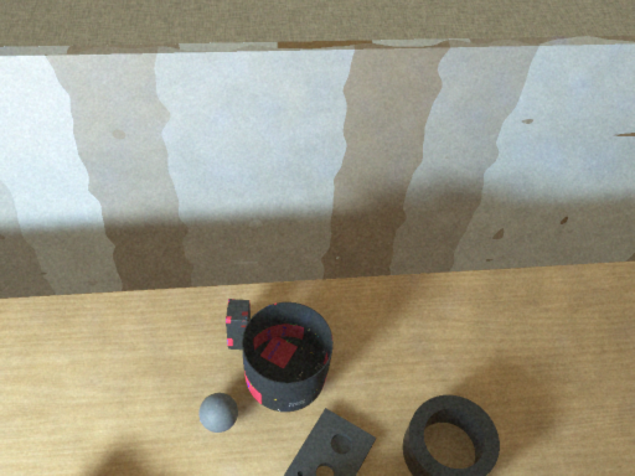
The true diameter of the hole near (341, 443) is 2.7 cm.
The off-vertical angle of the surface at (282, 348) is 90°.
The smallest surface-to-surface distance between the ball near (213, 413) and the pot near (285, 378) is 2.7 cm.
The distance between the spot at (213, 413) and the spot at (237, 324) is 11.6 cm.
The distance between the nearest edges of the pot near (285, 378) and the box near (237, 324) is 0.5 cm.
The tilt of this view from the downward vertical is 36°.
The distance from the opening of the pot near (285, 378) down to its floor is 8.8 cm.
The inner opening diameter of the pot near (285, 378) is 11.1 cm.
